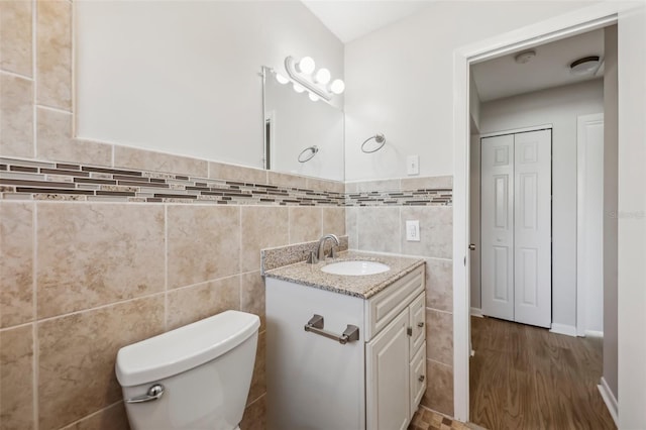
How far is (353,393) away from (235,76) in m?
1.40

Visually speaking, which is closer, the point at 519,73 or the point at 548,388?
the point at 548,388

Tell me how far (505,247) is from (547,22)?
2074 mm

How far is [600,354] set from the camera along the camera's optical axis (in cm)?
206

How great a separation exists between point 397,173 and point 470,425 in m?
1.45

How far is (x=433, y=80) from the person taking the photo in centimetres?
154

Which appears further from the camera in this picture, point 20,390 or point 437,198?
point 437,198

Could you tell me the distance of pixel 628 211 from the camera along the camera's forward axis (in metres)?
1.10

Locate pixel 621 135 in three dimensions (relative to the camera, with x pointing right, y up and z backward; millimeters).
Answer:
(1299, 345, -1153)

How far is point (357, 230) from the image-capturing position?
5.94 ft

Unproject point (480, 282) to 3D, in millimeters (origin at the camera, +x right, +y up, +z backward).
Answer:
(1695, -720, -2842)

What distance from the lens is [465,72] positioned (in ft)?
4.76

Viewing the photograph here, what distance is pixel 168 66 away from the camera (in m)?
0.96

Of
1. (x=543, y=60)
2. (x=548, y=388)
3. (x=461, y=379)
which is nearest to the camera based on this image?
(x=461, y=379)

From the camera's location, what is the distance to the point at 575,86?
2.42 metres

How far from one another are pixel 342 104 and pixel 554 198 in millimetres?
2215

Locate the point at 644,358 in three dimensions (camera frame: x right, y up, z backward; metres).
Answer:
(1.23, -0.55, -1.02)

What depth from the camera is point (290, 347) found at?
1.16m

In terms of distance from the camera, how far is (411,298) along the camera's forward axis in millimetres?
1339

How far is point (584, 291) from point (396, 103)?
2.43 m

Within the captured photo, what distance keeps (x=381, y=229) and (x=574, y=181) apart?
81.0 inches

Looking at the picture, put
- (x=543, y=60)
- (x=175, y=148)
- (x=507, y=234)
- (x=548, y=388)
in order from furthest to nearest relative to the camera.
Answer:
(x=507, y=234) > (x=543, y=60) > (x=548, y=388) > (x=175, y=148)

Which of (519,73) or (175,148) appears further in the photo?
(519,73)
